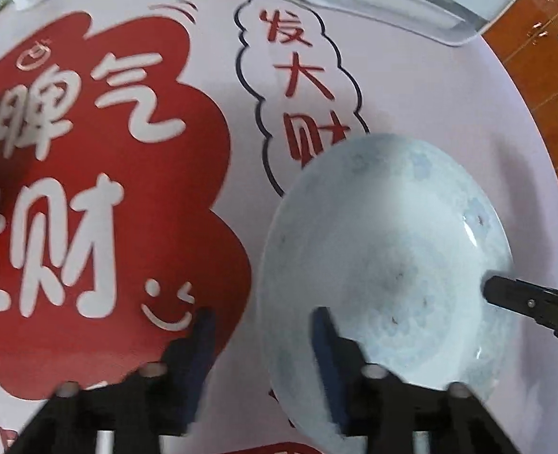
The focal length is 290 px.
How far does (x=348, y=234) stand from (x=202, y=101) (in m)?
0.12

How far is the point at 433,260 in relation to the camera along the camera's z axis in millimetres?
163

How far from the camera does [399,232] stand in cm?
15.9

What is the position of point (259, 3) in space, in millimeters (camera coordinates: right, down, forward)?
(-13, -198, 204)

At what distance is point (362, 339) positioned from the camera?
0.14 meters

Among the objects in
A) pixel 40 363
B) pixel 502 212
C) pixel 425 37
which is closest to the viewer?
pixel 40 363

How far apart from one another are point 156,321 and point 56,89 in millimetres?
168

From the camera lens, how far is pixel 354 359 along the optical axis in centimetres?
8.2

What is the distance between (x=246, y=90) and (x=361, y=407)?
176 millimetres

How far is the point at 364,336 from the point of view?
0.14 m

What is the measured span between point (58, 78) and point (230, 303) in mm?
194

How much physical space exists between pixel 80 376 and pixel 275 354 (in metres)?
0.10

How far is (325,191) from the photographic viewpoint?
0.14 metres

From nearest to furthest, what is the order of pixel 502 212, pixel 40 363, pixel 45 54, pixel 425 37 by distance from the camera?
pixel 40 363 → pixel 45 54 → pixel 502 212 → pixel 425 37

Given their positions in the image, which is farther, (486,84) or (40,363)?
(486,84)

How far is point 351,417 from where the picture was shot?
0.06m

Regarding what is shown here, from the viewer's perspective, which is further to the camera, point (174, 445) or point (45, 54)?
point (45, 54)

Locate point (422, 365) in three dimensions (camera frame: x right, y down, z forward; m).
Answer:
(0.087, 0.081, 0.146)

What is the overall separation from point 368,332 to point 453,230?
0.09 m

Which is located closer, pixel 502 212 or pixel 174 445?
pixel 174 445

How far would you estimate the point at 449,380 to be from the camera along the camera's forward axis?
145 mm

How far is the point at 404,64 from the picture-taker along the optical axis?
0.23 meters

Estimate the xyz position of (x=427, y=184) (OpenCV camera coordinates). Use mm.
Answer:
(91, -27, 163)
